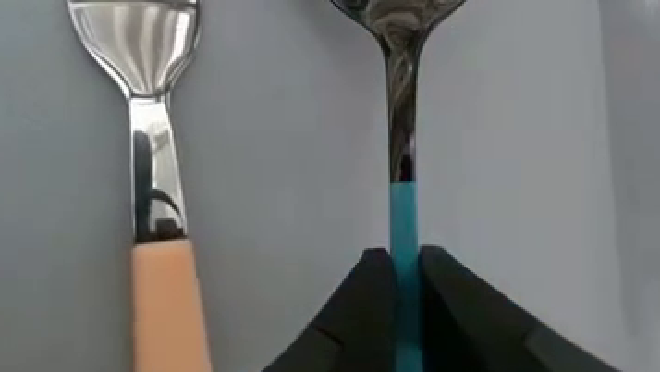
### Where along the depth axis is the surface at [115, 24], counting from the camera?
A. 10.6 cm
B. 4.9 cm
A

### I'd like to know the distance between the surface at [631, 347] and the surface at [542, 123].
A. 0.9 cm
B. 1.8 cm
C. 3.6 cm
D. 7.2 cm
D

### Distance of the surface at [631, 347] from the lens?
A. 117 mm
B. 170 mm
B

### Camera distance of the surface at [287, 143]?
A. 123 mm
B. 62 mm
A

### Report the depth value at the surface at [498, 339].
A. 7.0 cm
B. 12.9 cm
A

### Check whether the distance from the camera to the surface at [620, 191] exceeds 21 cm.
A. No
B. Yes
A

